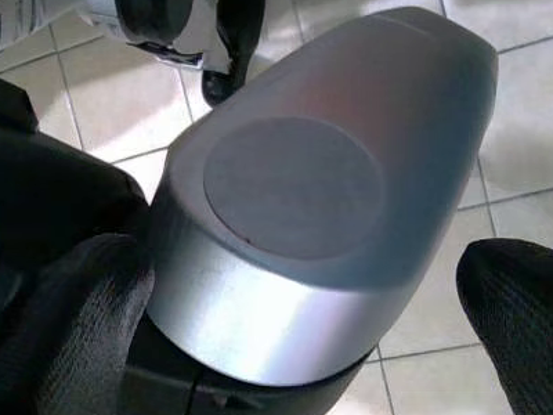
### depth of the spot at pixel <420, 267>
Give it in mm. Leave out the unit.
150

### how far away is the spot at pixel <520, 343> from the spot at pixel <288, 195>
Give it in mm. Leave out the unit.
73

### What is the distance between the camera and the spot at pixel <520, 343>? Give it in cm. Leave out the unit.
8.4

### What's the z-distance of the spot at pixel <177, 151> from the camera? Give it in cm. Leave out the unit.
15.1

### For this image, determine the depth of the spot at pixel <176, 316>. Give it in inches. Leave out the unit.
5.7

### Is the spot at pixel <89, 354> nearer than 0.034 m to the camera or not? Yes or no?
no

